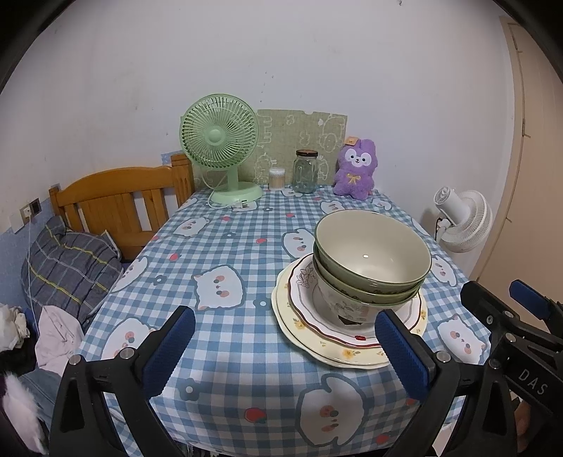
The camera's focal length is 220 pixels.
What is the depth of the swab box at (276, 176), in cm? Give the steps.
Physical size ≈ 7.8 cm
Edge pixels: (276, 167), (276, 190)
Apparent size = 190 - 167 = 23 px
Distance from the camera = focal length · physical size / apparent size = 220 · 7.8 / 23 = 74.6 cm
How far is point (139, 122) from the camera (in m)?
0.594
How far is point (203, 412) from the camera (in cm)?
16.4
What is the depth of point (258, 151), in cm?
71.3
